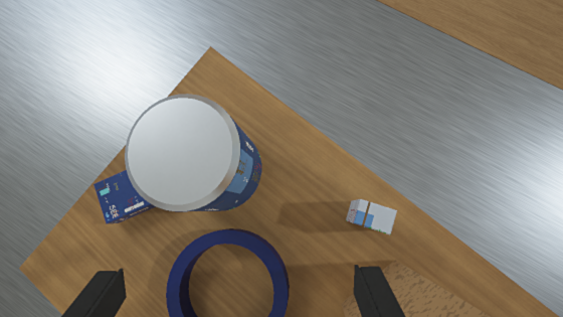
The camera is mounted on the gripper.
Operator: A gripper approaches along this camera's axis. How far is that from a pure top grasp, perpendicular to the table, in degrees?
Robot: 9
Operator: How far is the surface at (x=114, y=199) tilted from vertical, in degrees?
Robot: 90
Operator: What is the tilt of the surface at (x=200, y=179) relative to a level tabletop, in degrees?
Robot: 0
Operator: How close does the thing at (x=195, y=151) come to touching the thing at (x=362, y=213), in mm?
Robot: 80
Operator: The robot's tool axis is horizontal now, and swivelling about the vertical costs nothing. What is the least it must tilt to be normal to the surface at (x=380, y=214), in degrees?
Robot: 90
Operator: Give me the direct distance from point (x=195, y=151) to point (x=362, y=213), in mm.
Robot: 122
